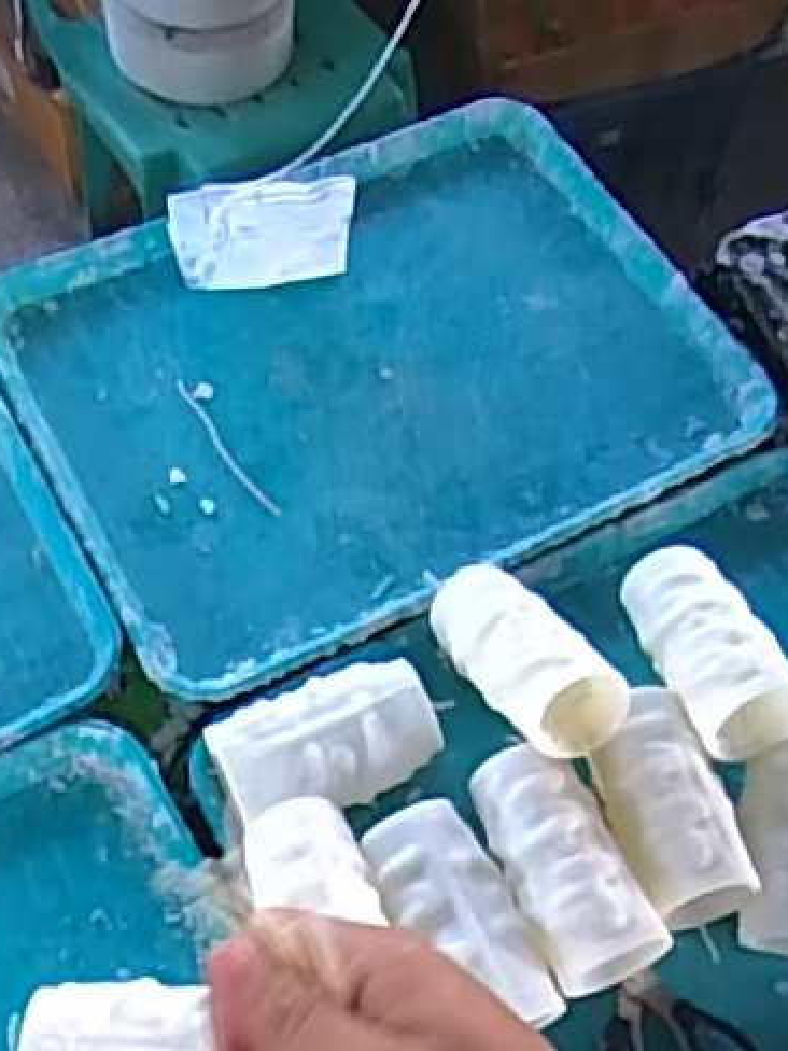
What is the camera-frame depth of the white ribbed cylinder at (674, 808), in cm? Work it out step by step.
Edges: (631, 689), (740, 907)
Actual size across the view ≈ 12.7 cm
Apparent size = sqrt((740 - 631)^2 + (907 - 689)^2) = 244 px
Focal length ≈ 1320 px
Distance from the camera = focal length * actual size / apparent size = 1320 * 12.7 / 244 = 68.7 cm
